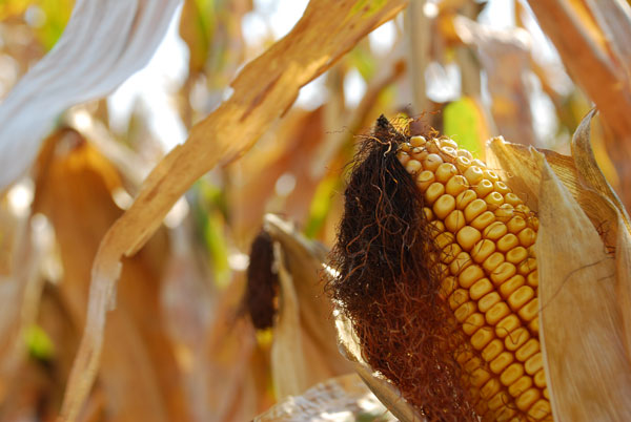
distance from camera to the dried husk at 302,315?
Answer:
The distance from the camera to the dried husk at 302,315 comes out to 45.8 centimetres.
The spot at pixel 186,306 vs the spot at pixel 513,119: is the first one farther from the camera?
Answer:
Yes.
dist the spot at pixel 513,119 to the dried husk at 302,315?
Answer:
The direct distance between the spot at pixel 513,119 and the dried husk at 302,315 works out to 18.9 centimetres.
